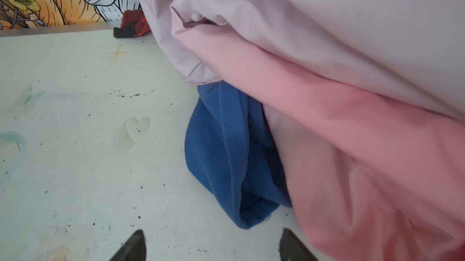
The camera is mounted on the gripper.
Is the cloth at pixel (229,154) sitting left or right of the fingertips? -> right
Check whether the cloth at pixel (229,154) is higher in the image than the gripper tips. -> yes
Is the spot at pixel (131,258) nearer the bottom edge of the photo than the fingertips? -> yes
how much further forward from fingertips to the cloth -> 2 inches
